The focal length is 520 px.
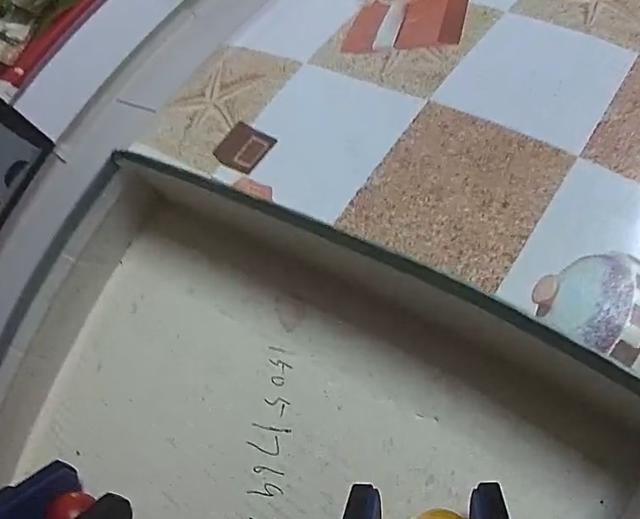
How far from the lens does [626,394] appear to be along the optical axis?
99 millimetres

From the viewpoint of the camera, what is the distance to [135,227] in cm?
21.3

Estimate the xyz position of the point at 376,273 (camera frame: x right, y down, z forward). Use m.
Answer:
(0.015, 0.004, 0.140)

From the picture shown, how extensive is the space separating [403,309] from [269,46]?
0.16 metres

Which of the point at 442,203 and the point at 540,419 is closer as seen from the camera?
the point at 540,419

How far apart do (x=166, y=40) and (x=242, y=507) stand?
5.103ft

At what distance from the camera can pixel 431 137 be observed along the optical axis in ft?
0.61

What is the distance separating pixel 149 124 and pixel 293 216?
0.460 feet

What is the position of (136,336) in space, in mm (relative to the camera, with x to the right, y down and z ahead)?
(-70, 26, 189)

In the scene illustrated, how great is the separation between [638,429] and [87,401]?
0.19 m

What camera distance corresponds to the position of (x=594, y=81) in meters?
0.18

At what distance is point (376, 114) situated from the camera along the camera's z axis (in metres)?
0.20

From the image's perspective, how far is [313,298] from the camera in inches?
6.52

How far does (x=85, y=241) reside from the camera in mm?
195

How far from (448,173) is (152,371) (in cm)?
12.5

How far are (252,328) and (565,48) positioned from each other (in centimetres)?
16.6

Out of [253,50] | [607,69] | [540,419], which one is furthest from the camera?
[253,50]

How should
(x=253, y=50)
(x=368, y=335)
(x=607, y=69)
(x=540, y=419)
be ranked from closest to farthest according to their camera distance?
(x=540, y=419)
(x=368, y=335)
(x=607, y=69)
(x=253, y=50)

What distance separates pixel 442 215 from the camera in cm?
17.1

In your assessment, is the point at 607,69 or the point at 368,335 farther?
the point at 607,69

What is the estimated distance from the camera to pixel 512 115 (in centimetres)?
18.0

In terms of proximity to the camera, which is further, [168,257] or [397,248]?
[168,257]

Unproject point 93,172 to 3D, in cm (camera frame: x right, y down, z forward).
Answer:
(-59.8, -25.0, 127.8)
